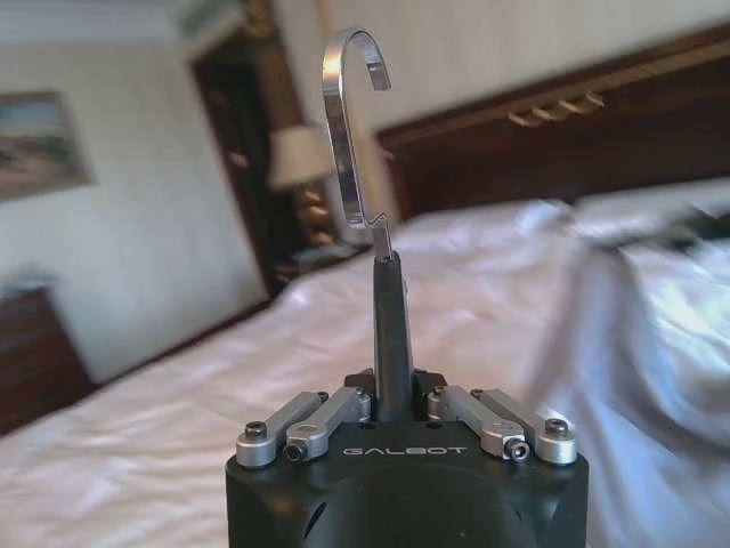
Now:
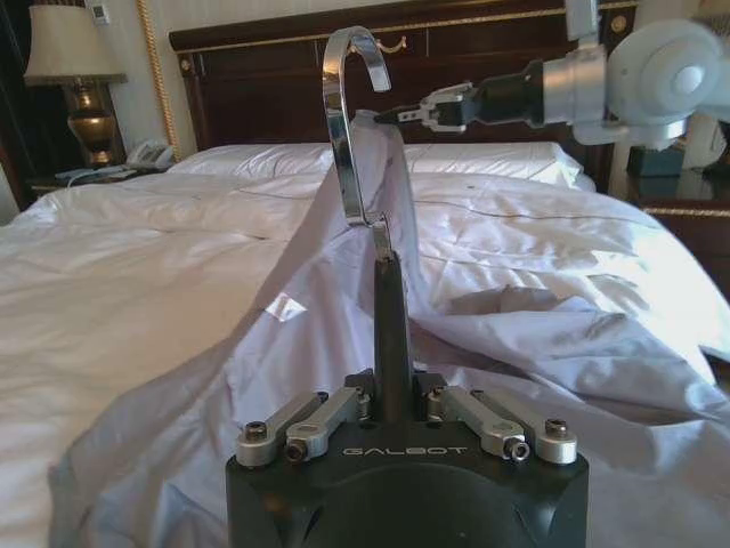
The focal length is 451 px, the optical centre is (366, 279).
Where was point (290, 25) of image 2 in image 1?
[479, 107]
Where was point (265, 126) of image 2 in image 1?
[460, 196]
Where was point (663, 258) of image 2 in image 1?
out of view
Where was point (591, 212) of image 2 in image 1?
out of view
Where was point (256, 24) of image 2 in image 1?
[448, 111]
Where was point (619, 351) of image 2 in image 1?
out of view
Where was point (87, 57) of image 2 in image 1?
[314, 163]
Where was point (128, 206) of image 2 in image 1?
[364, 289]
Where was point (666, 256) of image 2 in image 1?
out of view
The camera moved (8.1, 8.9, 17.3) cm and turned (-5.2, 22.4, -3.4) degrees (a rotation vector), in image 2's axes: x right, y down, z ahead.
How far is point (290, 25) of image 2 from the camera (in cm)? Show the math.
Match in image 1: (479, 107)
Lens distortion: small
Without the rotation = (479, 107) rotated by (5.2, -22.4, 3.4) degrees = (312, 65)
Disparity in y = 65 - 25 = 40 px
Pixels from centre = 65 - 279 = -214 px
Depth = (focal length * move down - pixels from centre * move ahead) / disparity = (451 * 8.9 - (-214) * 17.3) / 40 = (4013.9 - (-3702.2)) / 40 = 7716.1 / 40 = 192.9 cm
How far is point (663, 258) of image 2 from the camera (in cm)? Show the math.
Match in image 1: out of view, so can't triangulate
Depth by eye ≈ 77.3 cm
